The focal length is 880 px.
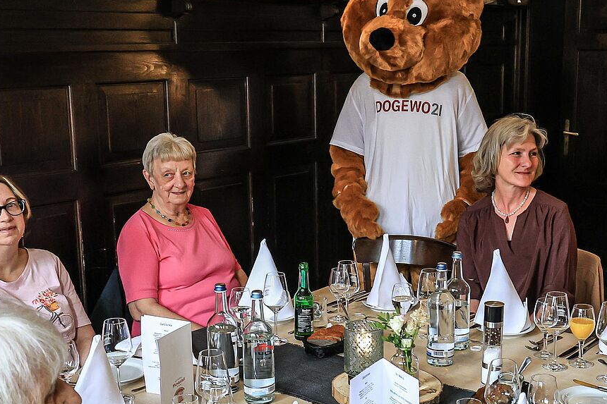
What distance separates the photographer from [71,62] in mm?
3584

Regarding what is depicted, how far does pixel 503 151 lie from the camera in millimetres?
3329

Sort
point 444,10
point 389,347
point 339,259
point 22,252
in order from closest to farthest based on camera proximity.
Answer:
point 389,347 → point 22,252 → point 444,10 → point 339,259

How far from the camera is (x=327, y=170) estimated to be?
188 inches

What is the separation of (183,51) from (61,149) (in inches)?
29.7

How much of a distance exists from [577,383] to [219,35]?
251 centimetres

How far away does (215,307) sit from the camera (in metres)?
3.13

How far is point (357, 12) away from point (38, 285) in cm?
206

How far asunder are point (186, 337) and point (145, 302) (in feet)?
3.51

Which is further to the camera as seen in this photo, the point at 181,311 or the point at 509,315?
the point at 181,311

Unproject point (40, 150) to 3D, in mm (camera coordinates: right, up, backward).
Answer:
(-1030, 200, -3517)

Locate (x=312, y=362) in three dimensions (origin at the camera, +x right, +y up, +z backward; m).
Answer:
(0.03, -0.46, -2.50)

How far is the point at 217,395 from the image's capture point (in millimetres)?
1904

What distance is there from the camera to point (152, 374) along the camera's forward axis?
220 cm

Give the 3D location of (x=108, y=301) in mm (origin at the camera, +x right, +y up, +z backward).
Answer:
(-717, -369, -3262)

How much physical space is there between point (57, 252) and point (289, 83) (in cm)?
155

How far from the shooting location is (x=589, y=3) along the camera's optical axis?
19.3 feet

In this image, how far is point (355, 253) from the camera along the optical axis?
377cm

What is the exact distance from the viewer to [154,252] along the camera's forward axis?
3231 mm

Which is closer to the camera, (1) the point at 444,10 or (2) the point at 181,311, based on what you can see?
(2) the point at 181,311

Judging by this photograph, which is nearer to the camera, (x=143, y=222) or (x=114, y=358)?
(x=114, y=358)

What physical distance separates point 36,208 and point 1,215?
0.72m

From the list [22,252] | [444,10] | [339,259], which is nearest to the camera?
[22,252]
